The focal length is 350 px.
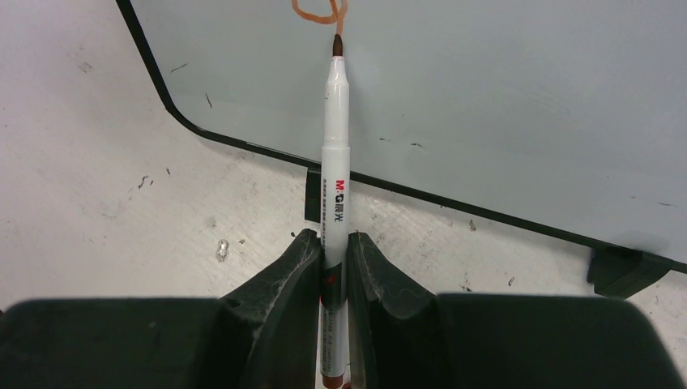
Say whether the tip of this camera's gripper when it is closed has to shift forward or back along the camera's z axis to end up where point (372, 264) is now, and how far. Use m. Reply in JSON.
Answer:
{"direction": "back", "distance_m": 0.050}

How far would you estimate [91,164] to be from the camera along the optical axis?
0.204 m

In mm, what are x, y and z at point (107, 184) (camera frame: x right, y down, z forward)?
(-135, -6, 202)

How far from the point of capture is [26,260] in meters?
0.201

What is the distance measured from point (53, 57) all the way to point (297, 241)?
212 millimetres

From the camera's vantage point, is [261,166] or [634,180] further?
[261,166]

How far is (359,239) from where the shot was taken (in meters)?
0.124

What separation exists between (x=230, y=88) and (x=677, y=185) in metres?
0.168

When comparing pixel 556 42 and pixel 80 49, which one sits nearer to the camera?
pixel 556 42

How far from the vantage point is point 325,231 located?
0.410 ft

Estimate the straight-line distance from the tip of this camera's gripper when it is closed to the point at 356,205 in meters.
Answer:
0.042

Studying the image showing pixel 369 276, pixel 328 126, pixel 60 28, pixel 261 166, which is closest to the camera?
pixel 369 276

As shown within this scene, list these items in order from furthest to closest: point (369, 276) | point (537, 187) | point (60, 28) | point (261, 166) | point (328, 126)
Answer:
point (60, 28), point (261, 166), point (537, 187), point (328, 126), point (369, 276)

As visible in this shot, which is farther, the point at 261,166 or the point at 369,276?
the point at 261,166

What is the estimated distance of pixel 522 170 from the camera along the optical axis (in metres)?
0.134

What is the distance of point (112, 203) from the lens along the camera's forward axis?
0.656 feet

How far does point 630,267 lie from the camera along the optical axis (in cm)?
14.6

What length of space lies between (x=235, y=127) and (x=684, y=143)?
167 millimetres

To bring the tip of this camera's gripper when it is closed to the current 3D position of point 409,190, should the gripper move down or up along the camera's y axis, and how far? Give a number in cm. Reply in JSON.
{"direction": "up", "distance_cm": 2.0}

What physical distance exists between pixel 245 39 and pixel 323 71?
30 millimetres

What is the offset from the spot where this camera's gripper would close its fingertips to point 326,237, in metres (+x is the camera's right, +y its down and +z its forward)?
(-0.002, -0.003, -0.024)

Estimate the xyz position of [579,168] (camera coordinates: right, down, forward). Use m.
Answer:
(0.086, -0.009, 0.125)

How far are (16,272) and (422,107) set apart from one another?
241 millimetres

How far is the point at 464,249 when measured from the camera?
0.591 feet

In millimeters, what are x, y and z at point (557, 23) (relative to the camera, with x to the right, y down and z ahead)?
(57, -45, 92)

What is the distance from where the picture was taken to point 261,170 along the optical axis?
195mm
